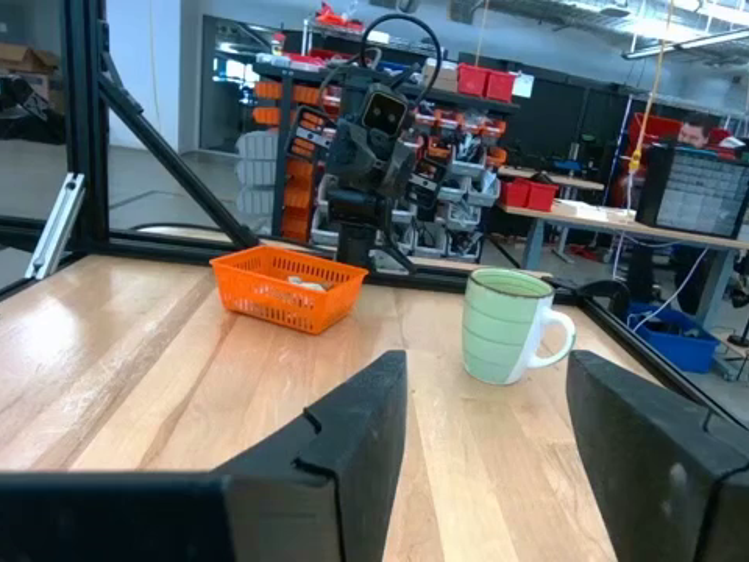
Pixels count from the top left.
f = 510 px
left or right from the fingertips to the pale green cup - Right.
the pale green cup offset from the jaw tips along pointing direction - 34.4 centimeters.
